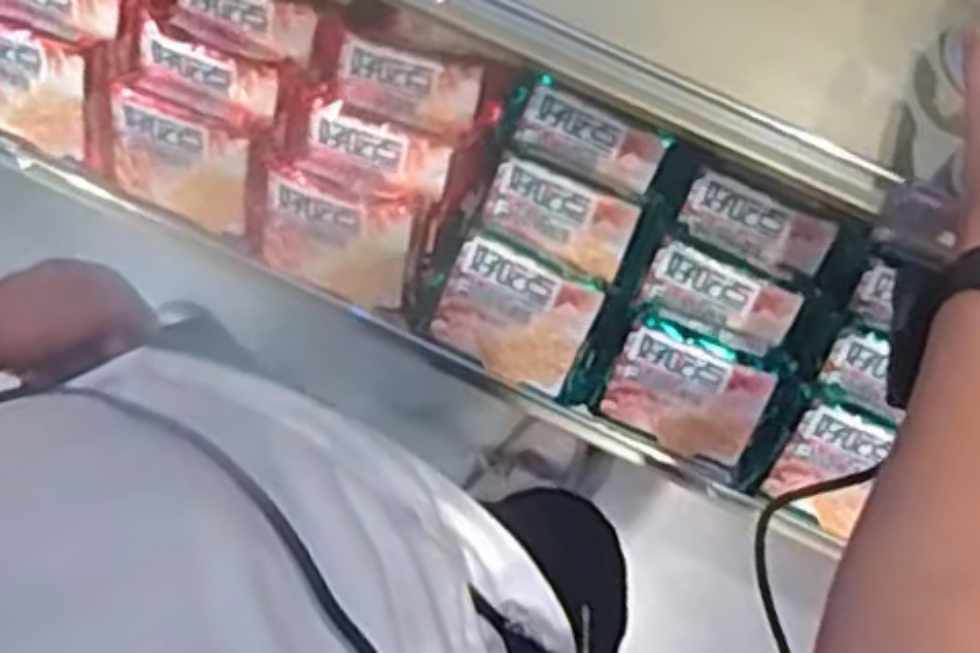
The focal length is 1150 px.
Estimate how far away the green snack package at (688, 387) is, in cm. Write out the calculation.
Opposite edges: (613, 363), (758, 430)
Real size ~ 13.0 cm
Apparent size = sqrt((758 - 613)**2 + (430 - 363)**2) = 160 px
Depth = focal length * real size / apparent size = 1150 * 13.0 / 160 = 93.4 cm
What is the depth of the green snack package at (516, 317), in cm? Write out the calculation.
Opposite edges: (444, 282), (583, 351)
Real size ~ 12.8 cm
Apparent size = sqrt((583 - 444)**2 + (351 - 282)**2) = 155 px
Depth = focal length * real size / apparent size = 1150 * 12.8 / 155 = 95.0 cm
